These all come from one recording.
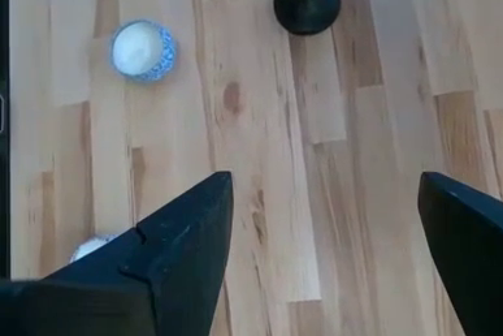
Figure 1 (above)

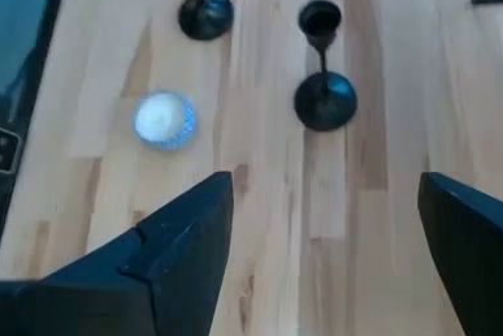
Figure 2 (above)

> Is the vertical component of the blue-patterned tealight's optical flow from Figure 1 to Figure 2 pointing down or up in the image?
down
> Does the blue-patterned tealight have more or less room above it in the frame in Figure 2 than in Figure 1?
more
